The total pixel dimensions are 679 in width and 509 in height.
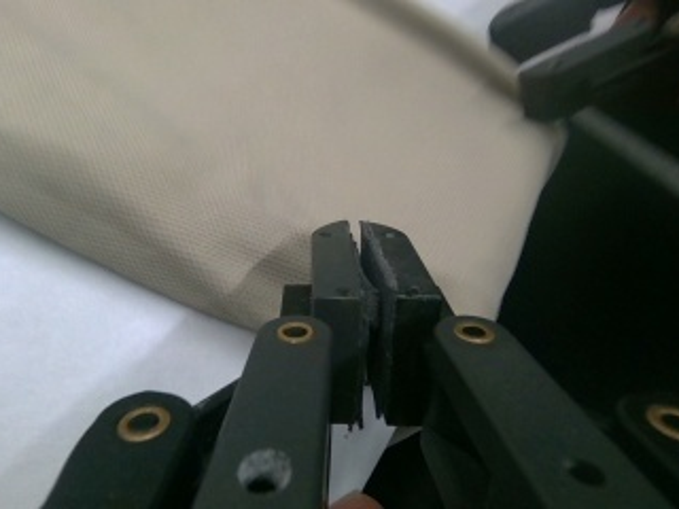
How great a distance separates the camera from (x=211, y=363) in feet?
0.305

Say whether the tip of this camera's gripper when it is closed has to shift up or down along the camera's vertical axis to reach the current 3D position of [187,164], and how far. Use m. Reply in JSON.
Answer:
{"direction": "up", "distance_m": 0.023}

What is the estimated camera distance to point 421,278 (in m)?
0.081

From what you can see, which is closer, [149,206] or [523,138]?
[149,206]

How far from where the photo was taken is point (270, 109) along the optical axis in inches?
5.30

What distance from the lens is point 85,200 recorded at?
101mm

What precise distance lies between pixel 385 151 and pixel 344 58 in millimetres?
47

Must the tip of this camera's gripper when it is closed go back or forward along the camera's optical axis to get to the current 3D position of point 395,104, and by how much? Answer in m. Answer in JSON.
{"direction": "forward", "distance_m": 0.050}

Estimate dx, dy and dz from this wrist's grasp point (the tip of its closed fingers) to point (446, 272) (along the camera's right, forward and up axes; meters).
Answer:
(0.025, 0.006, -0.002)

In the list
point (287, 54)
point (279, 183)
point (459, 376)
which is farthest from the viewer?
point (287, 54)

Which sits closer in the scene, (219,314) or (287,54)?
(219,314)

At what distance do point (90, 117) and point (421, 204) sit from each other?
0.091m

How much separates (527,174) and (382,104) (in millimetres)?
55

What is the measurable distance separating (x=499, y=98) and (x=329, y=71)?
0.068m

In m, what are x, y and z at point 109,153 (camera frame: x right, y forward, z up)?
(-0.056, 0.108, 0.024)

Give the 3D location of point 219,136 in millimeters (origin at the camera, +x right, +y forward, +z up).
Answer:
(-31, 118, 31)

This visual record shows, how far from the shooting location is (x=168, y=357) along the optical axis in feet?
0.320

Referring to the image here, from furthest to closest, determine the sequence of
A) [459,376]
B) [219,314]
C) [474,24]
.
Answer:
[474,24] → [219,314] → [459,376]

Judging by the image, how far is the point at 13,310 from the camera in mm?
93

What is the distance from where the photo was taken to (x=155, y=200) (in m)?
0.099

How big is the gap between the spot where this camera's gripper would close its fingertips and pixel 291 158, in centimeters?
3.4

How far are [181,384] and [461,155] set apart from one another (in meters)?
0.113

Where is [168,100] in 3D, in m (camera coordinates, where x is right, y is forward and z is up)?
(-0.045, 0.118, 0.040)

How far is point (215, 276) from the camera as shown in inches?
3.75

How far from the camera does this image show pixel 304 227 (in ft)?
0.355

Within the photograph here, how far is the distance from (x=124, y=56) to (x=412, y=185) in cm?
8.8

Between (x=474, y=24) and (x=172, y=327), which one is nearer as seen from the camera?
(x=172, y=327)
